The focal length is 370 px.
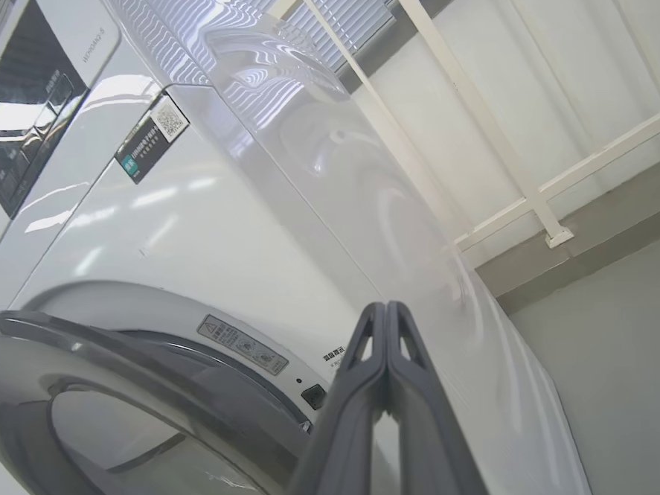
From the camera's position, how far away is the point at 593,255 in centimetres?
84.7

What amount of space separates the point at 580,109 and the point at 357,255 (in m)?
0.859

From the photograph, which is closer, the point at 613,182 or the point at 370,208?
the point at 370,208

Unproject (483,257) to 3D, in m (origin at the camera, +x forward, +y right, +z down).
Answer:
(1.097, 0.475, 0.032)

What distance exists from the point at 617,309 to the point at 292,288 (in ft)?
2.641

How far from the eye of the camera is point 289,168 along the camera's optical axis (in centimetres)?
27.0

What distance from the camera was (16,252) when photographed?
0.318 meters

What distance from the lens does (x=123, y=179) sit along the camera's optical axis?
0.813ft

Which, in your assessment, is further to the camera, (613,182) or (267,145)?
(613,182)

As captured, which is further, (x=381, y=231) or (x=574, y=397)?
(x=574, y=397)

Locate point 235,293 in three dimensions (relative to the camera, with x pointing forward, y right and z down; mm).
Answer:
(258, -65, 31)

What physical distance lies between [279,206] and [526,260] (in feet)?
3.169

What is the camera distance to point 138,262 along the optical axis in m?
0.273

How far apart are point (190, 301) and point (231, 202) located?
92 mm

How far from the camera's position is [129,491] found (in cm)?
45.1

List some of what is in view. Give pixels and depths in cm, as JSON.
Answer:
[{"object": "white railing", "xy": [532, 203], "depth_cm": 90.0}]

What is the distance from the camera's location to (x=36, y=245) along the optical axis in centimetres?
30.3

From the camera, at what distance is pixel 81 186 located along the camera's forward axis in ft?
0.867
